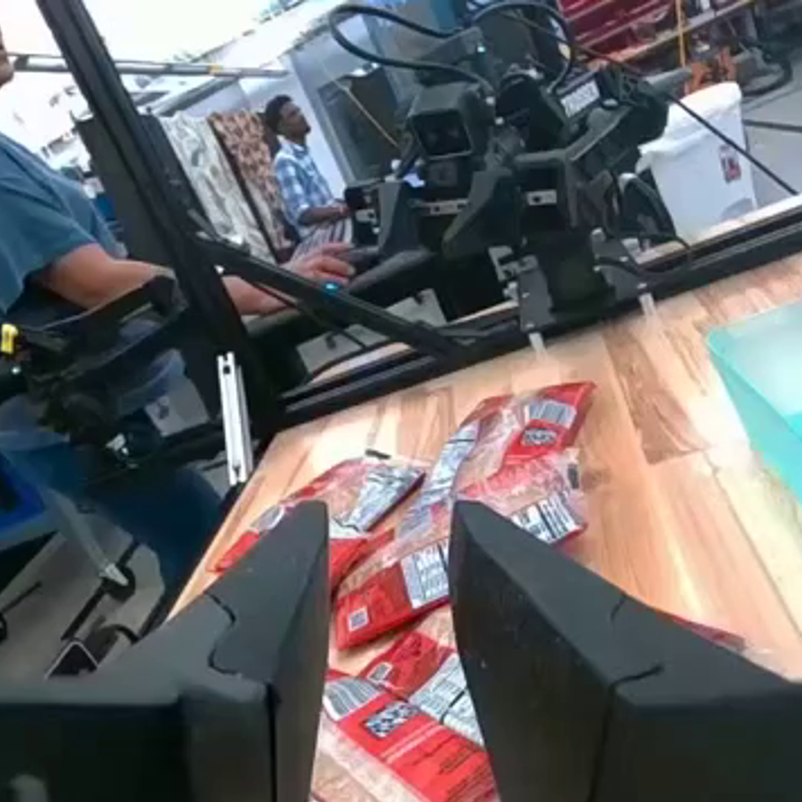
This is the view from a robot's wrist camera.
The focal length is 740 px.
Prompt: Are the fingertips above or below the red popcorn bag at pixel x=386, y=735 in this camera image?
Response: above

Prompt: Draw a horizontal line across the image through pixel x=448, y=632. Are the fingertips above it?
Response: yes

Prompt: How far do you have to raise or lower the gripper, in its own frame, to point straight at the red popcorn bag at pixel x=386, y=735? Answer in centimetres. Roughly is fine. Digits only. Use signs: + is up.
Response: -18

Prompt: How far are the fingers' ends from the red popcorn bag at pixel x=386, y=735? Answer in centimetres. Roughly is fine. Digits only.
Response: 23

